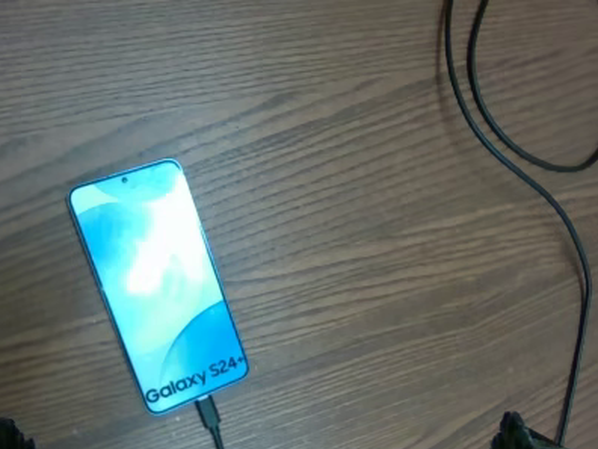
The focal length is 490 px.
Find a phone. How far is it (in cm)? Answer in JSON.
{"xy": [133, 209], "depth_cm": 31.6}
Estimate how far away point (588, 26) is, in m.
0.44
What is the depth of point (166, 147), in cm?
33.0
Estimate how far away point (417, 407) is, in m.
0.40
